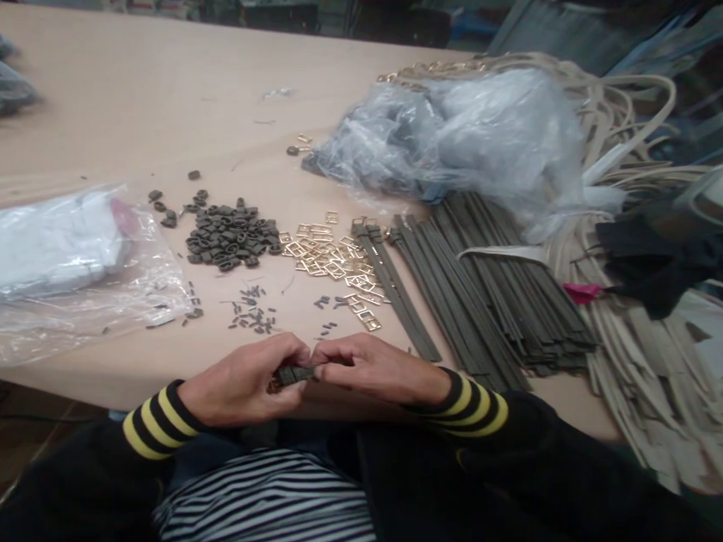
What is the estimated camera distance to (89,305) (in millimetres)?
245

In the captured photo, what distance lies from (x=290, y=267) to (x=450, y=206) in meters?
0.282

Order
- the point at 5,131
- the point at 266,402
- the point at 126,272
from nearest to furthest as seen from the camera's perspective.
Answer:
the point at 266,402
the point at 126,272
the point at 5,131

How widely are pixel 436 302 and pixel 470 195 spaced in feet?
0.767

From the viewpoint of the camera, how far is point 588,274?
409 mm

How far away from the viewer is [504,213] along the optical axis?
17.85 inches

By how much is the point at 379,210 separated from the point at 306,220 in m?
0.116

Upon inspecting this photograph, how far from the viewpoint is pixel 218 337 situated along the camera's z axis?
0.273 m

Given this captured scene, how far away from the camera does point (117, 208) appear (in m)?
0.291

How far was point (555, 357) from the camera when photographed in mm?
351

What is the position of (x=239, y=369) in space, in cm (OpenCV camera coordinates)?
(-8.9, 9.8, 18.4)

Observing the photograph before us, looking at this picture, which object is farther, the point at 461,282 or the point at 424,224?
the point at 424,224

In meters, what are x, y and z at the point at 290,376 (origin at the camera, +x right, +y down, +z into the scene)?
(-0.059, 0.118, 0.219)

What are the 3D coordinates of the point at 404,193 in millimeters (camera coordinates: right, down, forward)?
(63, -168, 487)

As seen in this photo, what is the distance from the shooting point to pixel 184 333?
0.264 m

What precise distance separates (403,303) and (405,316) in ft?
0.075

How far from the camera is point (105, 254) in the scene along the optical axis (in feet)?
0.827

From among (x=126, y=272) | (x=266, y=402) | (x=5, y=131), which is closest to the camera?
(x=266, y=402)

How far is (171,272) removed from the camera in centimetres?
29.5

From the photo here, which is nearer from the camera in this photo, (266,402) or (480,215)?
(266,402)

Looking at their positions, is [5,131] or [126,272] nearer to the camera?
[126,272]

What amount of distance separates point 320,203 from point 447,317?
28.2 cm

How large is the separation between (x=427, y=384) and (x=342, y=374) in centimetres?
6.0
